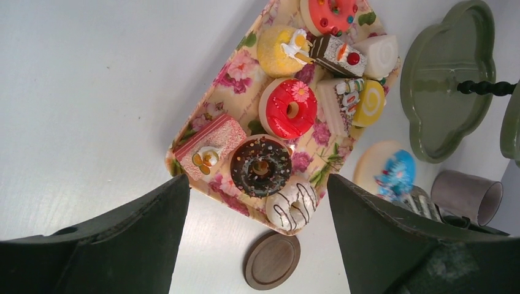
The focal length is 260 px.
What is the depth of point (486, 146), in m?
0.61
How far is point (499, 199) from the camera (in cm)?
50.3
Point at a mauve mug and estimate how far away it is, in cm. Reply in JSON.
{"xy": [466, 194], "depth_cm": 48.0}
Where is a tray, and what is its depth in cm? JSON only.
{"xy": [322, 150], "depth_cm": 35.7}
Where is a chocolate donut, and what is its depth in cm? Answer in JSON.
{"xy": [260, 168], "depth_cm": 28.1}
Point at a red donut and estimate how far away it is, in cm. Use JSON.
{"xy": [287, 107], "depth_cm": 29.5}
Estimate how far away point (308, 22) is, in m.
0.28
